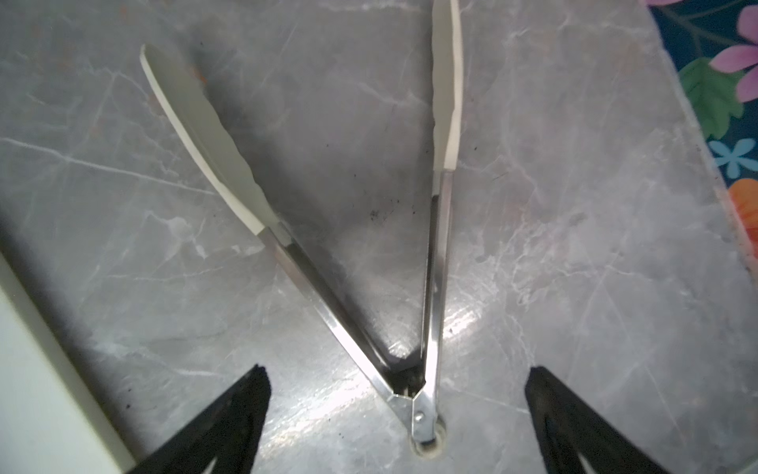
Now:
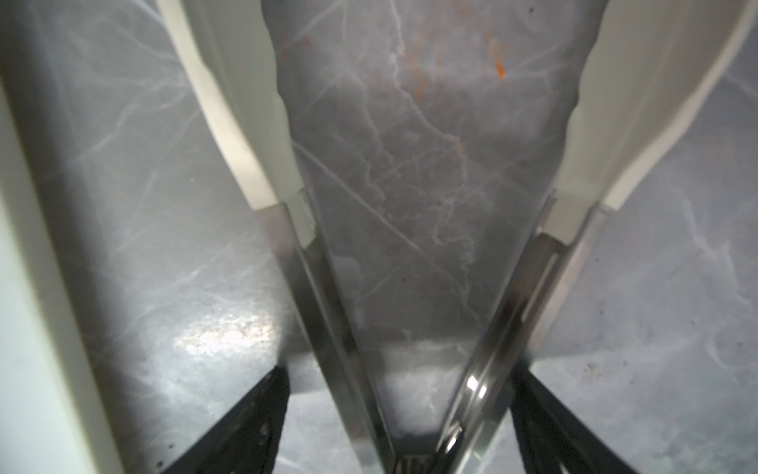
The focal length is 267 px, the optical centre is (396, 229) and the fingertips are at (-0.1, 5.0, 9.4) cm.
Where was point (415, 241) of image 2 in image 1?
[208, 189]
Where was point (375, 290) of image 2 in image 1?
[201, 230]
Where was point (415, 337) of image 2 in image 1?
[242, 248]
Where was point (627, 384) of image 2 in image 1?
[411, 215]
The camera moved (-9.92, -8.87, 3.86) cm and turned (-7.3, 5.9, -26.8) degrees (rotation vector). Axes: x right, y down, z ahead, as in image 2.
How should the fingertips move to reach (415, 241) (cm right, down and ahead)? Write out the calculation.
In image 1: (208, 189)
Lens distortion: small
Without the rotation = (208, 189) rotated by (7.3, -5.9, 26.8) degrees = (206, 50)
Shift in x = 206 - 415 = -209 px
Pixels from centre = 206 - 396 = -190 px
Depth = (focal length * move right - pixels from centre * move ahead) / shift = (267 * (-9.92) - (-190) * 3.86) / (-209) = (-2648.64 - (-733.4)) / (-209) = -1915.24 / (-209) = 9.2 cm
Right of the camera = (x - centre x) * depth / focal length = (415 - 396) * 9.2 / 267 = 0.7 cm
Down from the camera = (y - centre y) * depth / focal length = (241 - 229) * 9.2 / 267 = 0.4 cm
From the fingertips = (right, down, depth) - fingertips = (0.7, 0.4, 9.2) - (-0.1, 5.0, 9.4) = (0.8, -4.6, -0.2) cm
Would the fingertips close on that exact spot? no
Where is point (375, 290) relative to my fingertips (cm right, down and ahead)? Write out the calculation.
In image 1: (201, 230)
Lens distortion: small
Without the rotation = (201, 230) rotated by (7.3, -5.9, 26.8) degrees = (181, 90)
Shift in y = 90 - 290 = -200 px
Pixels from centre = 90 - 229 = -139 px
Depth = (focal length * move down - pixels from centre * move ahead) / shift = (267 * (-8.87) - (-139) * 3.86) / (-200) = (-2368.29 - (-536.54)) / (-200) = -1831.75 / (-200) = 9.2 cm
Right of the camera = (x - centre x) * depth / focal length = (375 - 396) * 9.2 / 267 = -0.7 cm
Down from the camera = (y - centre y) * depth / focal length = (290 - 229) * 9.2 / 267 = 2.1 cm
From the fingertips = (right, down, depth) - fingertips = (-0.7, 2.1, 9.2) - (-0.1, 5.0, 9.4) = (-0.6, -2.9, -0.2) cm
Would the fingertips close on that exact spot? no
